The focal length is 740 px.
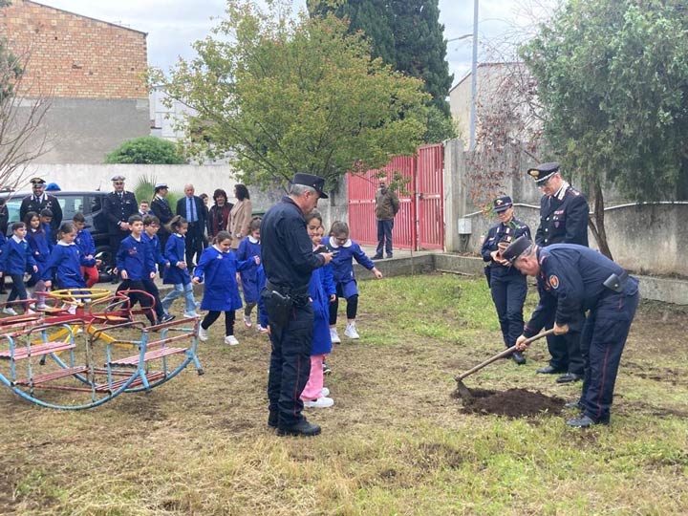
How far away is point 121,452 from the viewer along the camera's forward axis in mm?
4918

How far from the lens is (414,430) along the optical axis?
538 cm

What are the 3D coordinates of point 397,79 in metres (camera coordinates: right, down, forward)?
(0.93, -3.13, 12.91)

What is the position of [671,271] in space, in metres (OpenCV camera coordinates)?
(4.69, 0.20, 10.52)

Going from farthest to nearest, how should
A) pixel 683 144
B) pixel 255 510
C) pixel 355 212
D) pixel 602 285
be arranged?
pixel 355 212 → pixel 683 144 → pixel 602 285 → pixel 255 510

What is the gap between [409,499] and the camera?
4211 mm

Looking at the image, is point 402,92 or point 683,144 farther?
point 402,92

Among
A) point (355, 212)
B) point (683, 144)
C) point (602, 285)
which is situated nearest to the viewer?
point (602, 285)

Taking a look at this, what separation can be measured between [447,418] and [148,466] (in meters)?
2.28

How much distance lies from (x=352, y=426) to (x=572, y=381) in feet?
7.43

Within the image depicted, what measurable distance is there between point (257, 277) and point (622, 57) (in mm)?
5112

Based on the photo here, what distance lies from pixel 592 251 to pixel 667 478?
1.74 meters

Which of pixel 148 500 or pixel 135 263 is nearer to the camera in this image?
pixel 148 500

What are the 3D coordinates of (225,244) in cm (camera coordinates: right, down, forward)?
(-140, -16, 872)

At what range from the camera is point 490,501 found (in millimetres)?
4180

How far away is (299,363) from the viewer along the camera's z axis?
5359mm

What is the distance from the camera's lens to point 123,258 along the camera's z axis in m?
9.28

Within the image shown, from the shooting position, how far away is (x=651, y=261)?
10852mm

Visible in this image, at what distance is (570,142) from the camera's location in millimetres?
9828

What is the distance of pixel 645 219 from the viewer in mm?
10914

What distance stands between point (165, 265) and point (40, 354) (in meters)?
3.74

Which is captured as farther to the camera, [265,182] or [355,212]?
[355,212]

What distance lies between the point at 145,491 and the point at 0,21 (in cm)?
2690
